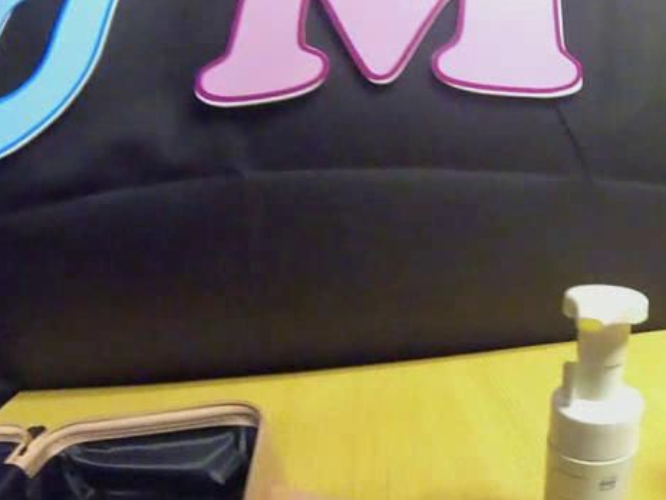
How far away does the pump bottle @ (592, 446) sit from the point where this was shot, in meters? 0.158 m.
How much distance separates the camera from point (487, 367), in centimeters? 47.5 cm.
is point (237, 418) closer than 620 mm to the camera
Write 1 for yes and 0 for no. 1
